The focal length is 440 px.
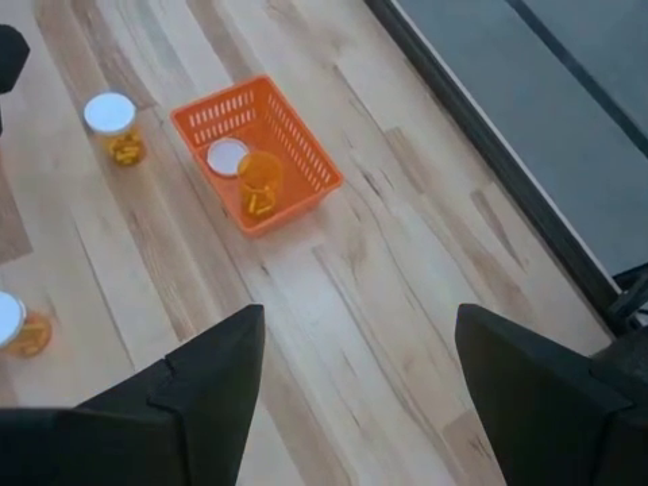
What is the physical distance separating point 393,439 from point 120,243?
0.321 meters

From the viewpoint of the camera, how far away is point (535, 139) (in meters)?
1.667

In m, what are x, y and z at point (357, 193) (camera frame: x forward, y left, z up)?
(0.489, -0.037, 0.055)

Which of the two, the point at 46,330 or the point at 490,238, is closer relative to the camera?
the point at 46,330

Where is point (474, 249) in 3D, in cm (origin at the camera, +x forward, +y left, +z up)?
(48.3, -16.6, -0.7)

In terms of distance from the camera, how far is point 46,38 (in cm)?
51.1

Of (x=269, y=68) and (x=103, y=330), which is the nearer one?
(x=103, y=330)

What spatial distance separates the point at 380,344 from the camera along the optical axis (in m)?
0.428

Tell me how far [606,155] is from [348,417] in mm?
1747

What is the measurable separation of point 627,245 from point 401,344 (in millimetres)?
1484

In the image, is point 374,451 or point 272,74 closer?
point 374,451

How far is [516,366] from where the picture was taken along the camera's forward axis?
78 millimetres

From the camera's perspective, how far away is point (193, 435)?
63 millimetres

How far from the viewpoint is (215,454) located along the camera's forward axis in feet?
0.235

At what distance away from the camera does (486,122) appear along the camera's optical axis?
21.52 inches

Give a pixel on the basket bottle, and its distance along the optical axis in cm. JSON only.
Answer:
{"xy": [254, 181], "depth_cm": 42.3}

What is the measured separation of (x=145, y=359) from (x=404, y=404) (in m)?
0.242

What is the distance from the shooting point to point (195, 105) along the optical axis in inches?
17.16
